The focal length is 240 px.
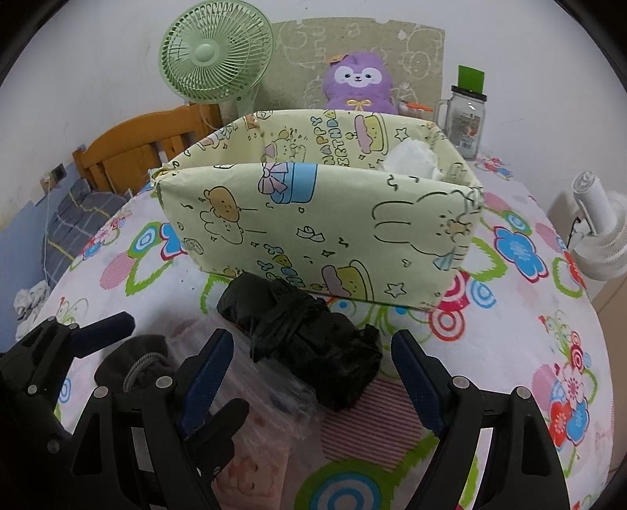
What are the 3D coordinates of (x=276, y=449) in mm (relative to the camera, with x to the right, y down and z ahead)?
(-18, 93, 98)

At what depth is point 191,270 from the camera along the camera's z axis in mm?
200

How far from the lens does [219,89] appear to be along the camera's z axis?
30.8 cm

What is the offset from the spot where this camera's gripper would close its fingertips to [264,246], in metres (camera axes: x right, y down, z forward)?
(-0.029, -0.050, 0.013)

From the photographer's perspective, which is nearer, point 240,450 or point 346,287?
point 240,450

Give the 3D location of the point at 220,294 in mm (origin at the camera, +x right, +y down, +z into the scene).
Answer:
(-73, 21, 181)

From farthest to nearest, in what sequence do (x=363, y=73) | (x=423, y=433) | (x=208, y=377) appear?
(x=363, y=73) → (x=423, y=433) → (x=208, y=377)

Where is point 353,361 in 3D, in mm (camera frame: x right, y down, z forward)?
(20, 45, 109)

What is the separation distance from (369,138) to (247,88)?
282 millimetres

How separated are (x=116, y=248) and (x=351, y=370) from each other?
316 millimetres

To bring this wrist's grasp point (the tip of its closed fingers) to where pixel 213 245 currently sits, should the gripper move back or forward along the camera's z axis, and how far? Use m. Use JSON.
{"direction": "forward", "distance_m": 0.027}

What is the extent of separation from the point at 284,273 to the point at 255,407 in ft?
0.285

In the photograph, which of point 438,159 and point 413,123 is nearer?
point 438,159

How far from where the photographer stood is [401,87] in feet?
1.307

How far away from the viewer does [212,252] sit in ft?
0.534

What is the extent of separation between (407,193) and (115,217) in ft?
1.374

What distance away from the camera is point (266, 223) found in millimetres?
127

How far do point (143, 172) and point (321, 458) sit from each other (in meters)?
0.984

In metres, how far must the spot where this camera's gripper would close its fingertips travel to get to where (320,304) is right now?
0.018

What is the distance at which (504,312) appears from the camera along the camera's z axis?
0.147 metres

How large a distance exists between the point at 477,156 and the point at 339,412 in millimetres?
528

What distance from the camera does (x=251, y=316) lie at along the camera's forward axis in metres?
0.128

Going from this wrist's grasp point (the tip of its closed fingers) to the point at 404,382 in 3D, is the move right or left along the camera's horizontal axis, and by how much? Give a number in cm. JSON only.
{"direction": "right", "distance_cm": 4.0}

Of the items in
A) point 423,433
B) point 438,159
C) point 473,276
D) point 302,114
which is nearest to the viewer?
point 423,433

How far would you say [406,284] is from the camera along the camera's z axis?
0.138 m

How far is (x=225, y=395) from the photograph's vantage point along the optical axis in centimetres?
12.3

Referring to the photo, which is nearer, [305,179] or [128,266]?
[305,179]
